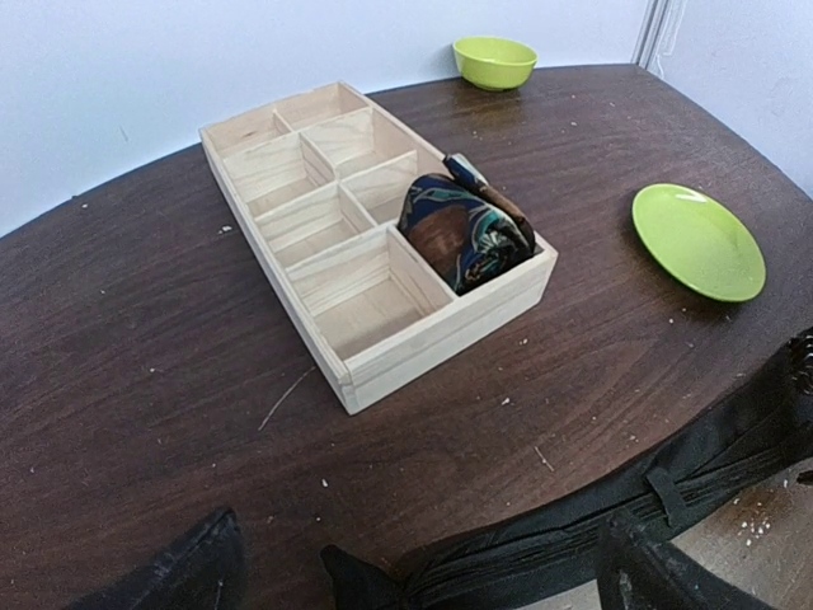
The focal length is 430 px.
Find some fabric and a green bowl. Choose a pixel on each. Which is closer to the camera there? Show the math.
Fabric: pixel (461, 234), depth ≈ 23.7 cm
Green bowl: pixel (498, 64), depth ≈ 45.4 cm
Depths: 23.7 < 45.4
Closer to the camera: fabric
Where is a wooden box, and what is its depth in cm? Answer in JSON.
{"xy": [314, 168], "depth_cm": 35.2}
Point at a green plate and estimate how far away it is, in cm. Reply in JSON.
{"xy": [692, 235], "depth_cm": 35.7}
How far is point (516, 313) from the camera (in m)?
0.296
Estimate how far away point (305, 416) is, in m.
0.255
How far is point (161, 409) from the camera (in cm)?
25.1
